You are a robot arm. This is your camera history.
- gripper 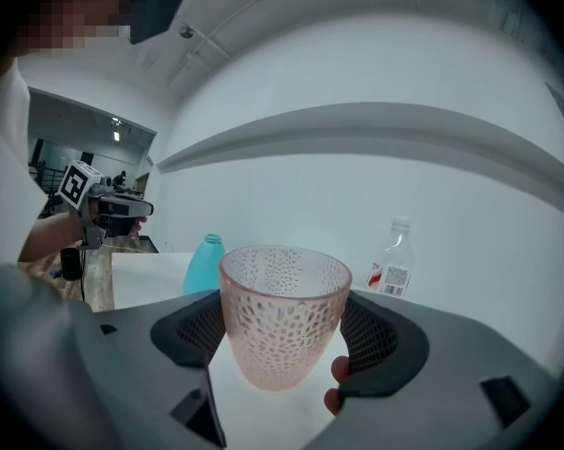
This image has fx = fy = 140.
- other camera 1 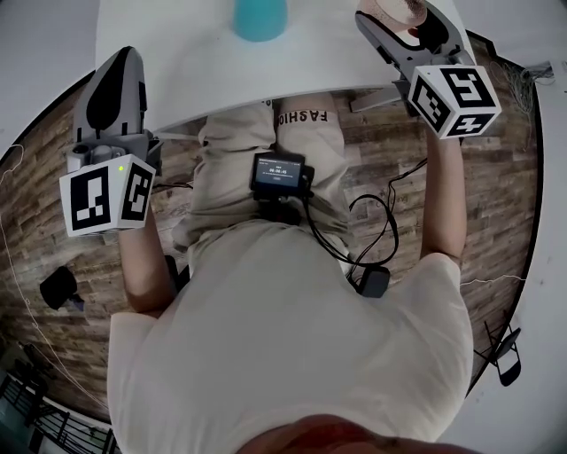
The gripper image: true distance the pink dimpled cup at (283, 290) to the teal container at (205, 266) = 5.4 in
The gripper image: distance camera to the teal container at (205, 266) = 7.4 in
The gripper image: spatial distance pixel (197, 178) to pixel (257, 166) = 34.9 in
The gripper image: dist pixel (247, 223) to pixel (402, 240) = 32.5 in
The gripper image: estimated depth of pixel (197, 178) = 53.9 in
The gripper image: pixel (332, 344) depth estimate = 7.7 in
